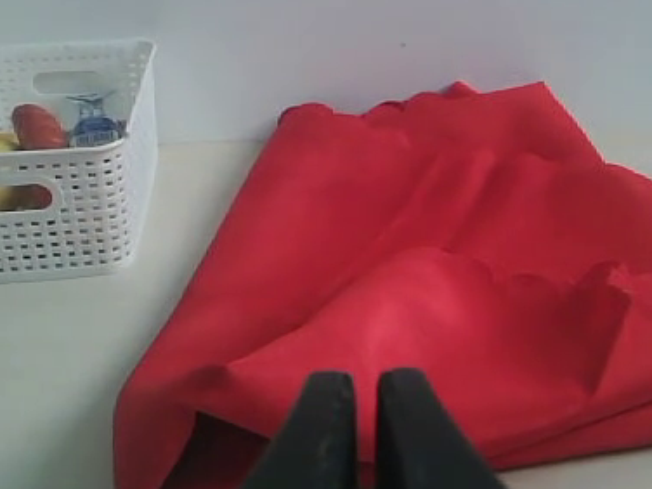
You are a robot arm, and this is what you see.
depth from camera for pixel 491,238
Pixel 491,238 is at a depth of 21.4 in.
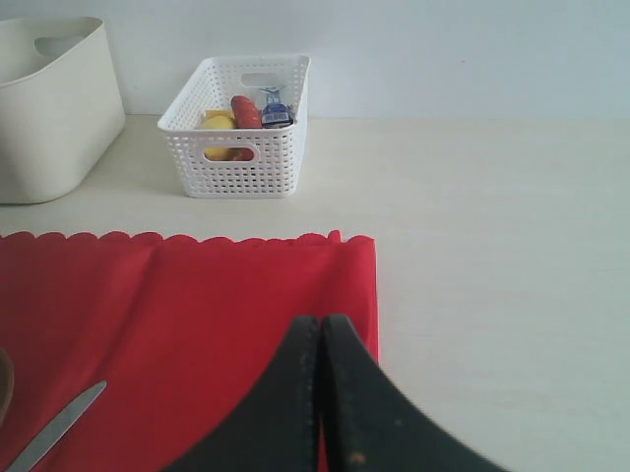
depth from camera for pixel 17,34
Pixel 17,34 is at a depth of 26.3 in.
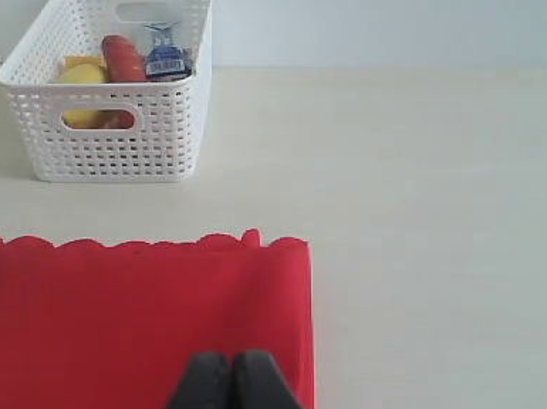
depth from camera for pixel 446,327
Pixel 446,327 is at a depth of 16.6 in.
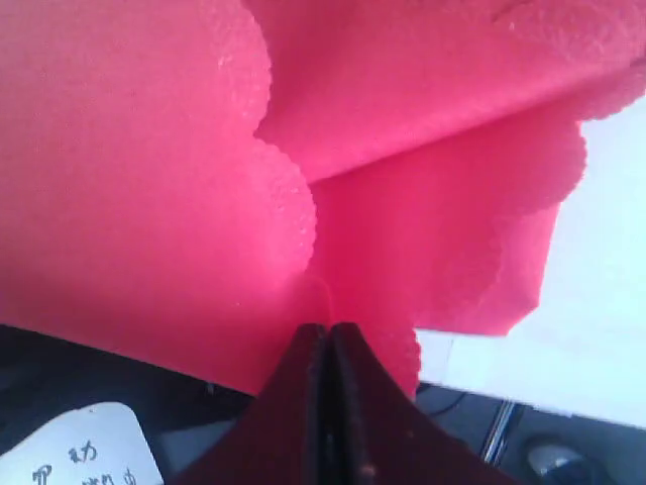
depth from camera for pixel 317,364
Pixel 317,364 is at a depth of 3.7 in.
